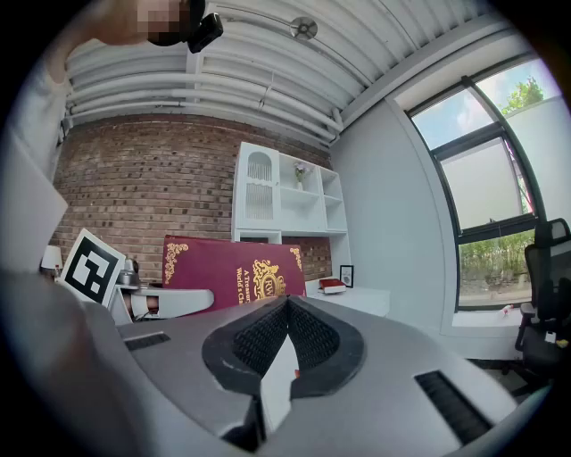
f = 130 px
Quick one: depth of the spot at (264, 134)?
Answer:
140.0 centimeters.
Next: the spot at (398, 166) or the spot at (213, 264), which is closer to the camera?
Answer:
The spot at (213, 264).
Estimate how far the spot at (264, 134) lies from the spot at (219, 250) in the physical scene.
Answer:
168.8 centimeters.
